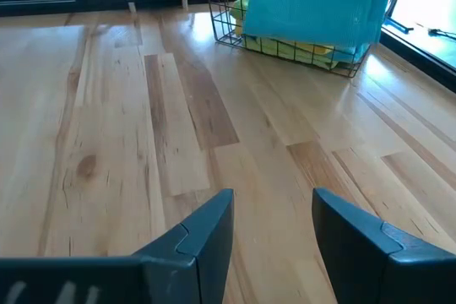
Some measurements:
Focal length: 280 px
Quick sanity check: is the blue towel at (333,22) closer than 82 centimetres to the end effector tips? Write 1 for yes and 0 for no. 1
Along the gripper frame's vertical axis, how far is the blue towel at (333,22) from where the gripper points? 9.4 centimetres up
